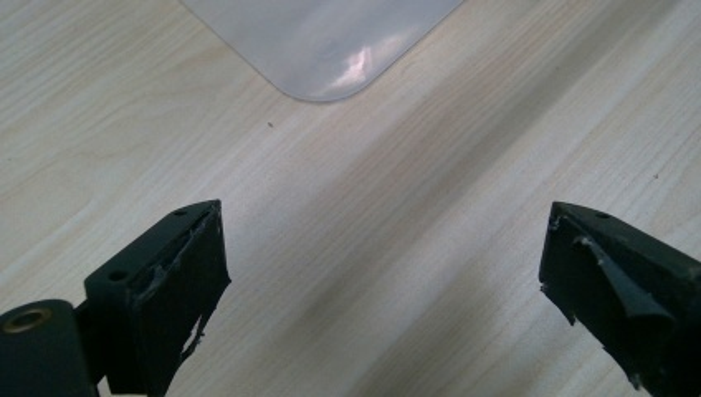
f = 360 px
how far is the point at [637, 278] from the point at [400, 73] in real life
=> 11.8 cm.
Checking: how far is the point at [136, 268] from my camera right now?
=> 6.4 cm.
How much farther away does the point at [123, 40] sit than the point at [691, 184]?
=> 4.2 cm.
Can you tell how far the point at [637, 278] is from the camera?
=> 6.6 cm.
